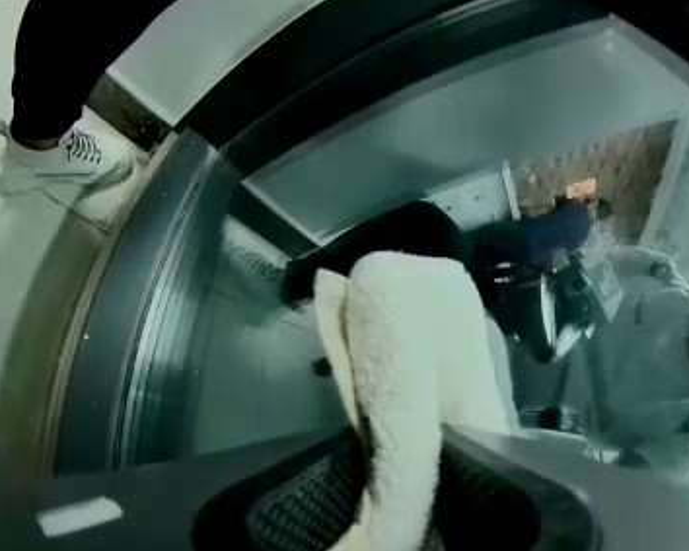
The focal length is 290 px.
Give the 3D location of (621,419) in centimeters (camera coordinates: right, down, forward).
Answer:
(45.8, 25.2, 33.1)

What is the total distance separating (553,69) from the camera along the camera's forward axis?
371 mm

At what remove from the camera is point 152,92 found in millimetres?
484

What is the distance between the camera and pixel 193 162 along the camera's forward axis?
53.6 centimetres

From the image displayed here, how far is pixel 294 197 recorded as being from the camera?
2.415 ft

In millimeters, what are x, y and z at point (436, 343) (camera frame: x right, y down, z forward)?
(32, 24, 97)

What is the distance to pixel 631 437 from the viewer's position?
311 mm

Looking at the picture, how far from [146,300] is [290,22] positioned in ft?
1.52

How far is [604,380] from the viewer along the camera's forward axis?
1.253 feet

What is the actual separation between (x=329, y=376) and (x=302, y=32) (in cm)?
88.0

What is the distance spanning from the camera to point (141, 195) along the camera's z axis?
17.70 inches

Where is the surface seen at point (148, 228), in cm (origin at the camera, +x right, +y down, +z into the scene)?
(-31.0, -7.2, 43.8)

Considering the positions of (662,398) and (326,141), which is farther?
(326,141)

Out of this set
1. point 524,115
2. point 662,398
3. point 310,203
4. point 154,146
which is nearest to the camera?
point 662,398

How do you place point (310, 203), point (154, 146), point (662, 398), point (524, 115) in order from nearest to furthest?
point (662, 398), point (524, 115), point (154, 146), point (310, 203)

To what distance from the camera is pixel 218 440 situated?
0.59 m

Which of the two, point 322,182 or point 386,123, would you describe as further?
point 322,182

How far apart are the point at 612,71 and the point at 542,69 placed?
0.15 meters

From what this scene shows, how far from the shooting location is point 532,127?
0.49 metres

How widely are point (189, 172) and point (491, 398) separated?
0.60 meters

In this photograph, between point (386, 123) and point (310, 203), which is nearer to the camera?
point (386, 123)

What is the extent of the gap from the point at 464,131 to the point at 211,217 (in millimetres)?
525

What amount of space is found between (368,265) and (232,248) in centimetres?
70.0
